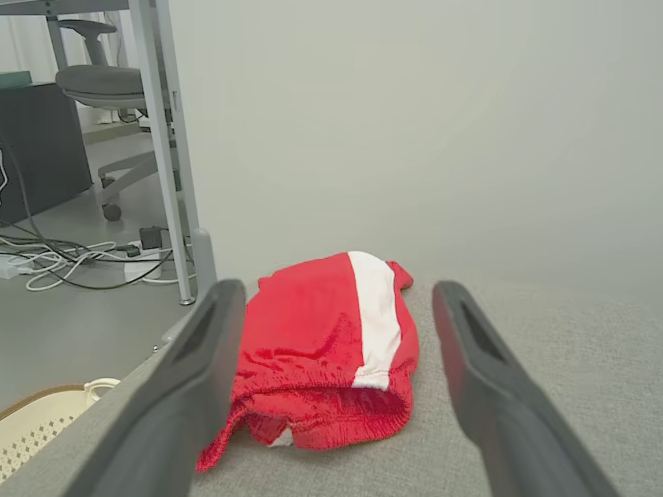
* **the surface at (x=2, y=123) observed depth:** 5.6 feet
* **estimated depth of the surface at (x=95, y=127):** 9.5 feet
* **the surface at (x=95, y=197) camera range:** 6.9 feet
* **closer to viewer the surface at (x=642, y=0) vs the surface at (x=7, y=269):** the surface at (x=642, y=0)
* **estimated depth of the surface at (x=485, y=288):** 1.5 feet
